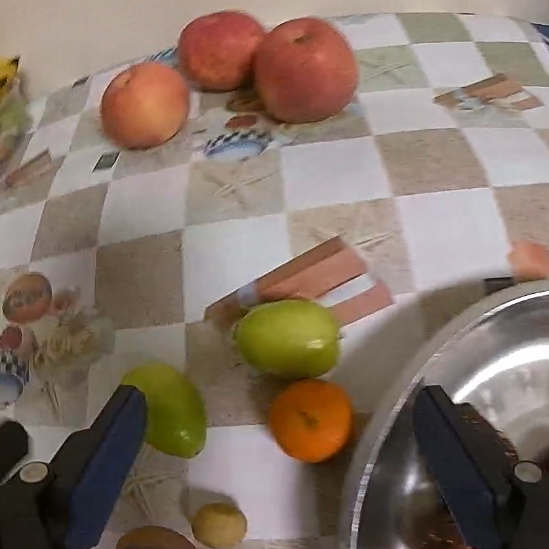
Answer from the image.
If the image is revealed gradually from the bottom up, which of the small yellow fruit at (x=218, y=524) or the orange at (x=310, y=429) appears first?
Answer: the small yellow fruit
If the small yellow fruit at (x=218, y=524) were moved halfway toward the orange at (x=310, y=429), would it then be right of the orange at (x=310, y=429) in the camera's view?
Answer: no
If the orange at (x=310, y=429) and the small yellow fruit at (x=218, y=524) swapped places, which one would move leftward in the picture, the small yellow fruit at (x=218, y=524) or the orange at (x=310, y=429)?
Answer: the orange
